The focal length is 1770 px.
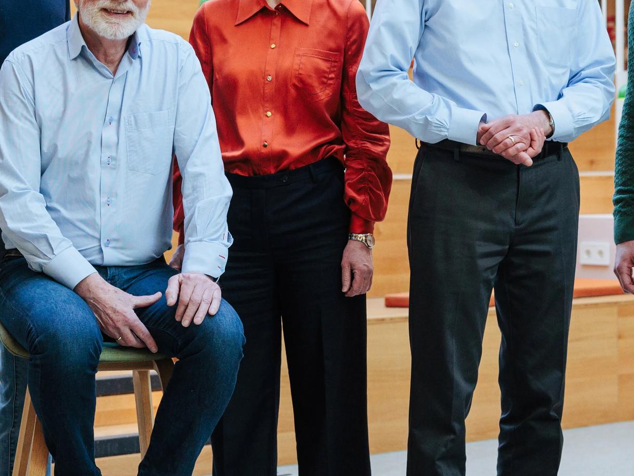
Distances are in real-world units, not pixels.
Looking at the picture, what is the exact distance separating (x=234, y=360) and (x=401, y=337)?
2.53 m

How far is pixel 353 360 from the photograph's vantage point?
3.54 meters

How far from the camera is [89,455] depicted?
127 inches

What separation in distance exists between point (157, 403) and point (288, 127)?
2.18m

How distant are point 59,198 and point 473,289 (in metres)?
0.79

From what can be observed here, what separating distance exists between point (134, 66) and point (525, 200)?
0.78 m

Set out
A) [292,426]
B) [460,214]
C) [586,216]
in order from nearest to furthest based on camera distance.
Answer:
[460,214] < [292,426] < [586,216]

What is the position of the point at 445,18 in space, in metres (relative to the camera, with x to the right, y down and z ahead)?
(0.24, -0.42, 3.36)

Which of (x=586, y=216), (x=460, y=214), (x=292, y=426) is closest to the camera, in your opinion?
(x=460, y=214)

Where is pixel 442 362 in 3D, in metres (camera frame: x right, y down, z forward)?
(0.24, 0.24, 3.36)

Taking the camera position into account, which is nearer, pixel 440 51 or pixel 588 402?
pixel 440 51

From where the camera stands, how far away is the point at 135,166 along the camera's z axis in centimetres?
338

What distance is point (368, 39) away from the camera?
3387mm

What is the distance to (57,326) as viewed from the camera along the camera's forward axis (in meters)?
3.20

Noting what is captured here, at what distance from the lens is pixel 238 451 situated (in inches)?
141

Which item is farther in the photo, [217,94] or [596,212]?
[596,212]

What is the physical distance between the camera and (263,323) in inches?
139

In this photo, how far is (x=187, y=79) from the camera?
134 inches

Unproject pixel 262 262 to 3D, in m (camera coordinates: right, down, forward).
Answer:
(-0.11, 0.05, 3.52)

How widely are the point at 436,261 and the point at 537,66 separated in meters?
0.43

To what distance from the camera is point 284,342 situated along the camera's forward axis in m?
3.72

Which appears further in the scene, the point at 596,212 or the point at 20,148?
the point at 596,212

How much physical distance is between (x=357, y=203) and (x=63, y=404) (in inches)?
27.4
